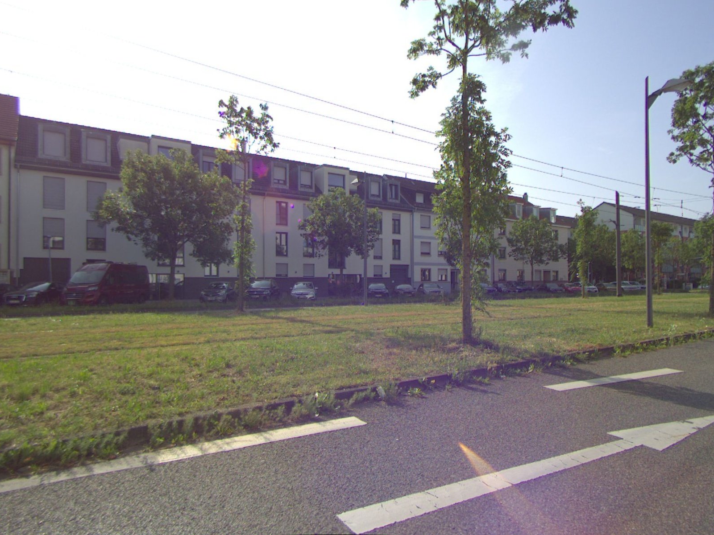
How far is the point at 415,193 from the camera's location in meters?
53.0

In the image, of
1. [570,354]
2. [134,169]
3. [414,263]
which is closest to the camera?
[570,354]

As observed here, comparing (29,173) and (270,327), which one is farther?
(29,173)

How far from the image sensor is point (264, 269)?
40.1 m

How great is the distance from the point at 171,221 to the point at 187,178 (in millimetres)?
2818

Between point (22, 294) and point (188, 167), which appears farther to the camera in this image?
point (188, 167)

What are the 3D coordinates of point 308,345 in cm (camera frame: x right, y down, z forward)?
(-83, 129, 752)

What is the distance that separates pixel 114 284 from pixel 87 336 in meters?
16.6

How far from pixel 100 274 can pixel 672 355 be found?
79.1 feet

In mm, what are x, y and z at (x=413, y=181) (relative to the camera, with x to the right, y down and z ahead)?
(7197, -10626, 56848)

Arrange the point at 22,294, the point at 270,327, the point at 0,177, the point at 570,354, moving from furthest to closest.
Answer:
the point at 0,177 > the point at 22,294 > the point at 270,327 > the point at 570,354

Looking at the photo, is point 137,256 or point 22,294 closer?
point 22,294

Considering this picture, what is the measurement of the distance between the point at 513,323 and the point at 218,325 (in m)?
7.28

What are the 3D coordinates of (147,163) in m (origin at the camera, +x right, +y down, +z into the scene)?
(-11.78, -5.62, 24.28)

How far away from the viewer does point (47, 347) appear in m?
7.32

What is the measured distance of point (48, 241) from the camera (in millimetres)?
30429

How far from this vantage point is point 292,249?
4191 cm

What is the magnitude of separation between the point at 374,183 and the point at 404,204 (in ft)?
13.9

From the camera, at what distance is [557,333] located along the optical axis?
30.6 ft

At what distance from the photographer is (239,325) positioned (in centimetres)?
1098

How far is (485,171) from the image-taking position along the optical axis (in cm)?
817

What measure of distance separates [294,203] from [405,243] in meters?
14.8

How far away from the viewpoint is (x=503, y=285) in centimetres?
4362
